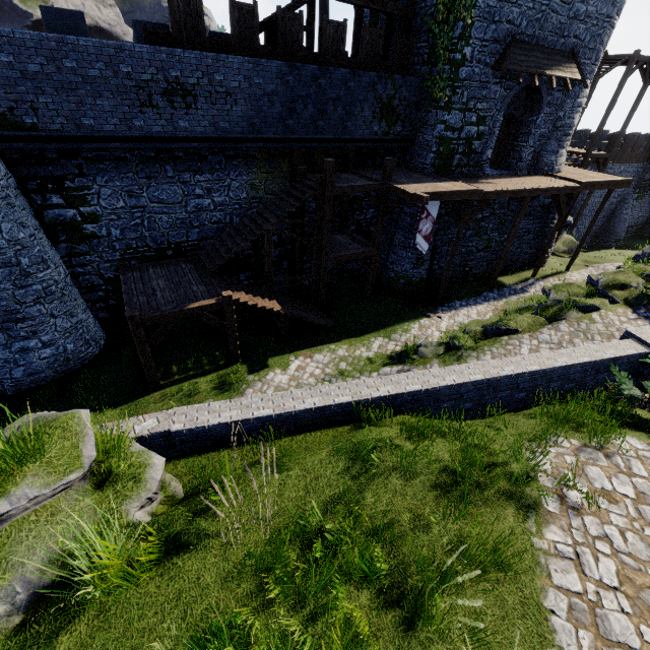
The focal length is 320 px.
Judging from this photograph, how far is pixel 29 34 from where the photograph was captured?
364 inches

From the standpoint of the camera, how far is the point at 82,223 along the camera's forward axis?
1259 cm

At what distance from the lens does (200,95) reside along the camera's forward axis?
11914 millimetres

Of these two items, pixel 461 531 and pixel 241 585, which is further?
pixel 461 531

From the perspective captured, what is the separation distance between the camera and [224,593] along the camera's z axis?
366 cm

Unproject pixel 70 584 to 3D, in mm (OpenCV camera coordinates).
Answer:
(-2793, 2849, 3568)

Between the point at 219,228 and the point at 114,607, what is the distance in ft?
46.9

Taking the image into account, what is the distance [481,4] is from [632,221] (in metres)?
34.9

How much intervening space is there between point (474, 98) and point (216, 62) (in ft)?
38.2

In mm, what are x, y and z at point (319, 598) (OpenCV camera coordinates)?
(-62, 3050, 3621)

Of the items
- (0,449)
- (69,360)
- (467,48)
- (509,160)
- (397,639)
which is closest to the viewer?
(397,639)

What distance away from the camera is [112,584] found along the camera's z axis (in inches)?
143

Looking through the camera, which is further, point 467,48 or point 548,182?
point 548,182

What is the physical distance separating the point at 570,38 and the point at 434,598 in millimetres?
23411

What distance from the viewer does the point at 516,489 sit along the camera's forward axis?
16.1 ft

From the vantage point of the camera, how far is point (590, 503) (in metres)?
4.67

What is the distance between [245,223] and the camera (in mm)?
13945

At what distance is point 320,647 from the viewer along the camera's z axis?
11.0ft

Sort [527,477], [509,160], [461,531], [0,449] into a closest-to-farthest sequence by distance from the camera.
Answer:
1. [0,449]
2. [461,531]
3. [527,477]
4. [509,160]

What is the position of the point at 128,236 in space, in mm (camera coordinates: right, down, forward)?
(-8215, -3715, 13586)

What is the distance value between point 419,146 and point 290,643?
19.5 m

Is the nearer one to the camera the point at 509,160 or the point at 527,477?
the point at 527,477

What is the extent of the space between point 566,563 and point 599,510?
0.98 m
